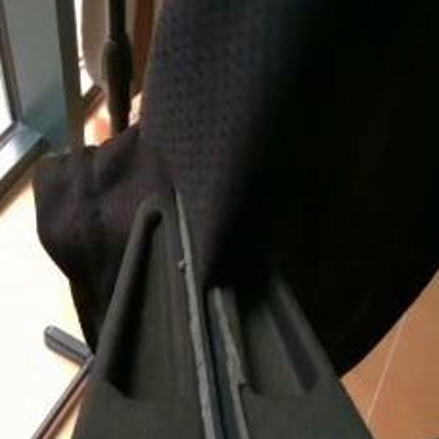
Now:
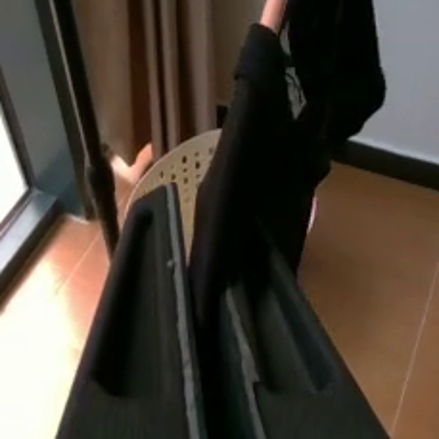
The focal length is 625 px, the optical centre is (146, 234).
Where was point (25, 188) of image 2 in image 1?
[10, 122]
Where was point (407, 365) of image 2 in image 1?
[394, 336]
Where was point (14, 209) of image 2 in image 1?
out of view
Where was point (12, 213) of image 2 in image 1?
out of view
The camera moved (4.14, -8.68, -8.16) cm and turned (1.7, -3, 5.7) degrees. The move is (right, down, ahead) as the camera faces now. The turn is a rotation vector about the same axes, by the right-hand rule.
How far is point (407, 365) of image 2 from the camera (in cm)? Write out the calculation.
Same point in image 1: (394, 336)
Lens distortion: small
Without the rotation = (394, 336) rotated by (-1.7, 3, -5.7) degrees = (444, 330)
Shift in x = 444 - 407 = 37 px
Pixels from centre = 444 - 146 = 298 px
Depth = (focal length * move right - pixels from centre * move ahead) / shift = (625 * 4.14 - 298 * (-8.16)) / 37 = (2587.5 - (-2431.68)) / 37 = 5019.18 / 37 = 135.7 cm
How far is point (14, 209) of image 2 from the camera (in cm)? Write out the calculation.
Same point in image 1: out of view, so can't triangulate
Depth ~ 170.7 cm
